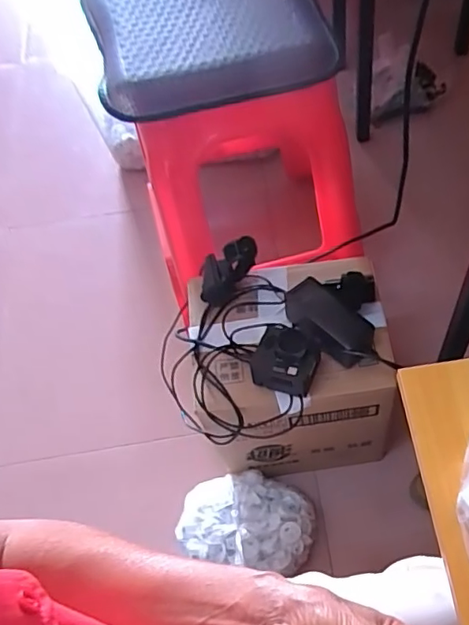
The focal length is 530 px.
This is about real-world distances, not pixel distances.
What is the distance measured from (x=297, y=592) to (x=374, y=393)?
0.476m

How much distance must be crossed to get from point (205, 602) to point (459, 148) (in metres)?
1.591

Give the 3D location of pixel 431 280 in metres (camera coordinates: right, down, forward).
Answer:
(0.763, -0.116, 1.998)

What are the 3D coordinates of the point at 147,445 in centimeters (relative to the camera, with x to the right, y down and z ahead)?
(-15.8, 26.5, 104.4)

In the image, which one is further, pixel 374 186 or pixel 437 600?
pixel 374 186

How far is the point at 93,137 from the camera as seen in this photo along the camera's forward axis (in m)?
1.591

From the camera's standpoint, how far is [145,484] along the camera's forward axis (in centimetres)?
101.4

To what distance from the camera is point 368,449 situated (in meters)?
0.885

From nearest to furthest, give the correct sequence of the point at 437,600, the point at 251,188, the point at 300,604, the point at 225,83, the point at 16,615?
1. the point at 16,615
2. the point at 300,604
3. the point at 437,600
4. the point at 225,83
5. the point at 251,188

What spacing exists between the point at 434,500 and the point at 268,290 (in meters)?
0.448

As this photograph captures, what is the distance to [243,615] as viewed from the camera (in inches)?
10.89

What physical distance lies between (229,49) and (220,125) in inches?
3.73

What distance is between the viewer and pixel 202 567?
0.312m

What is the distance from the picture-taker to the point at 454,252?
1.897 meters

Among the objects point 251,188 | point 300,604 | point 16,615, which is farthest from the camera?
point 251,188

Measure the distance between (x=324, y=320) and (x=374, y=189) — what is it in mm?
857

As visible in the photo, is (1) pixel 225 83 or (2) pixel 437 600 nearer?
(2) pixel 437 600

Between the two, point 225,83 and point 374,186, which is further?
point 374,186

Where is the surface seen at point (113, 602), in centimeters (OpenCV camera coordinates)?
(-7.2, 17.5, 30.9)

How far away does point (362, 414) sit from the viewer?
2.525 ft

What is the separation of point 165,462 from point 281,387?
0.414 metres

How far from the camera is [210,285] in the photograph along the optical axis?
79.8 cm

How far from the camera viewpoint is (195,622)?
0.289 meters
